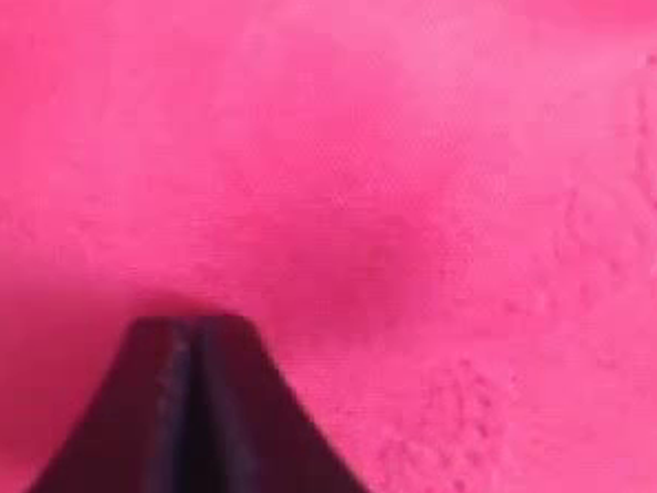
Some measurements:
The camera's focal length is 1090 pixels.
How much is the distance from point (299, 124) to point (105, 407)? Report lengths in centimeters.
Somewhere around 3.4 cm.
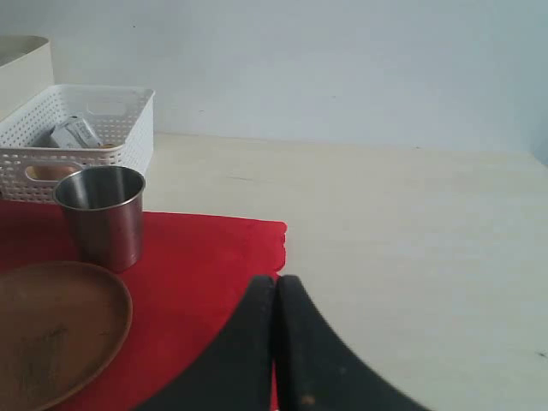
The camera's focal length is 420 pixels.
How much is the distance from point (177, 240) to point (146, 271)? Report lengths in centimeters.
Somewhere around 4.8 cm.
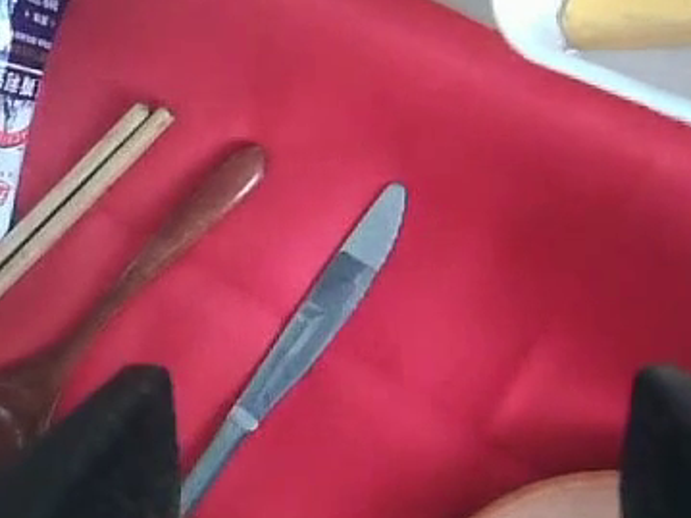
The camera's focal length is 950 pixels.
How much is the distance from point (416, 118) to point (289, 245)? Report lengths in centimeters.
Somewhere around 6.5 cm.
